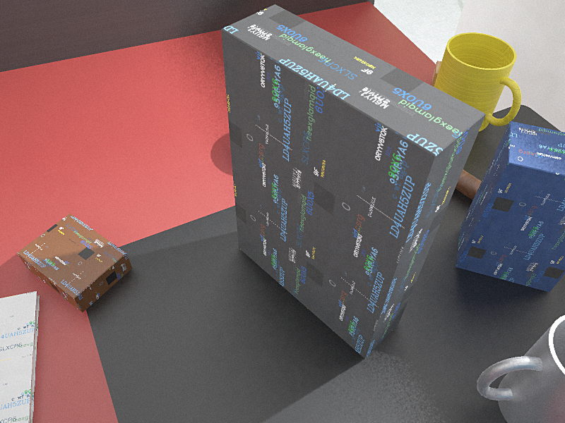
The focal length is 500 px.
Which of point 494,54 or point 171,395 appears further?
point 494,54

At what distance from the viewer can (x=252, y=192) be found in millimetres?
467

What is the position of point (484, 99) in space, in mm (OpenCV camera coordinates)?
(270, -149, 662)

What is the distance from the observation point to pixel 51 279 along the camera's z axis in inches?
19.75

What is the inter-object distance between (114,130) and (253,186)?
0.330 m

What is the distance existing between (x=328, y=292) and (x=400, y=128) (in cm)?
21.5

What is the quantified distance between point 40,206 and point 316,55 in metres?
0.426

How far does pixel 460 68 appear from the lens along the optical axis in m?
0.640

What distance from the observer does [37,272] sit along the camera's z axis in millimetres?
522

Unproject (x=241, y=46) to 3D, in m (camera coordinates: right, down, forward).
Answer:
(-0.029, -0.118, 0.355)

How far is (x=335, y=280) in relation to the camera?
442 mm

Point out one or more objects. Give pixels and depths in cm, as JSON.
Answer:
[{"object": "mug", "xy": [477, 80], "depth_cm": 63.9}, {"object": "box", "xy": [75, 261], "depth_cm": 51.6}]

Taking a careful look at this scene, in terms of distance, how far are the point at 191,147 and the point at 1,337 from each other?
1.061ft

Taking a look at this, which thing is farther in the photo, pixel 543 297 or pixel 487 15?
pixel 487 15

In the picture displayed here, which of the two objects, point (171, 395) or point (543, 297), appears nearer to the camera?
point (171, 395)

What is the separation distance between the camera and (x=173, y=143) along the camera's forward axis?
0.684 meters

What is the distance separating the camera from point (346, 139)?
0.327 meters

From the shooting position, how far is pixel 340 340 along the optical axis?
1.631 ft
